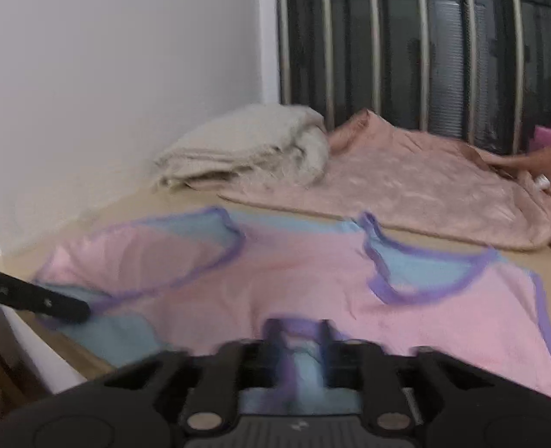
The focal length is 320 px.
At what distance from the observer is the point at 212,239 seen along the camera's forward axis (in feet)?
1.178

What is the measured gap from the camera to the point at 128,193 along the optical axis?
61.6 cm

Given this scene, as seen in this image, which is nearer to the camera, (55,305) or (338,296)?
(55,305)

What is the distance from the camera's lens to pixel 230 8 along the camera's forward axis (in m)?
0.793

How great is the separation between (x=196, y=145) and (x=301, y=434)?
0.591 meters

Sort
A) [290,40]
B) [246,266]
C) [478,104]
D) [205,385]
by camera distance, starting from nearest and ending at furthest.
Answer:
1. [205,385]
2. [246,266]
3. [478,104]
4. [290,40]

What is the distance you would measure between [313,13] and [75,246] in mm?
908

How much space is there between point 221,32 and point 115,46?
368mm

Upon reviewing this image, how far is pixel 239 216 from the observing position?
42.3 centimetres

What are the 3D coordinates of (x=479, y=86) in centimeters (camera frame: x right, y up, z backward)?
(56.6, 40.9, -71.9)

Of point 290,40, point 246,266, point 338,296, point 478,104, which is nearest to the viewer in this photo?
point 338,296

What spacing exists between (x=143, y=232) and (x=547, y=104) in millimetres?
970

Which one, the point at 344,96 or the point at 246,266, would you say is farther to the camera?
the point at 344,96

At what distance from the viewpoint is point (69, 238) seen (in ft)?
1.357

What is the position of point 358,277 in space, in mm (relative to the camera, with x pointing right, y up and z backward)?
(68, -44, -254)

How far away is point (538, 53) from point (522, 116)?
19.6 centimetres

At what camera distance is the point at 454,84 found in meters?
0.747

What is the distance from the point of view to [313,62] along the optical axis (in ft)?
2.976

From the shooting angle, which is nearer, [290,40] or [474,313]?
[474,313]

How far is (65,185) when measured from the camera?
0.480 m

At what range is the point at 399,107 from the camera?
0.829m

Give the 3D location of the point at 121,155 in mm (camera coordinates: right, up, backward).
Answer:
(-311, 143, -587)

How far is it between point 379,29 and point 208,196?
0.639 meters
